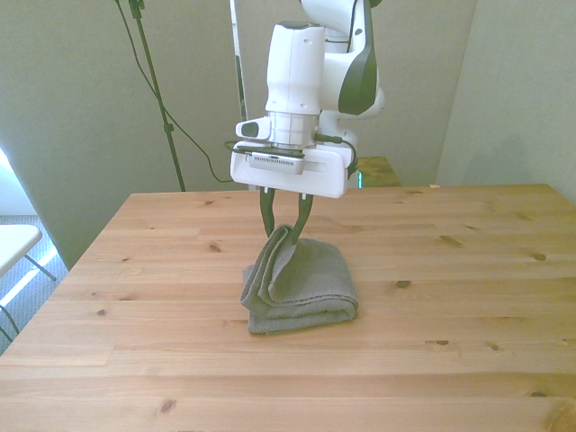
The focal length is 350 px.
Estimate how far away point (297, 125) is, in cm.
52.6
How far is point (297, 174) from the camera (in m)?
0.568
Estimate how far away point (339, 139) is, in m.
0.543
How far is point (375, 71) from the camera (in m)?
0.569
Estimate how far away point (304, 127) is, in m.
0.531
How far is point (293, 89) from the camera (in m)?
0.510
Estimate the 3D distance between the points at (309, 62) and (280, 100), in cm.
6.6
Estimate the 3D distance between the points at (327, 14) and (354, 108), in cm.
23.3
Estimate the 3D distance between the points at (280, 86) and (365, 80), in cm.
14.6
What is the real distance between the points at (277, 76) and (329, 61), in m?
0.115
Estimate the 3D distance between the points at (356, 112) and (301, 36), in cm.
16.4
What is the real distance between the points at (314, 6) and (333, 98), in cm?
23.5
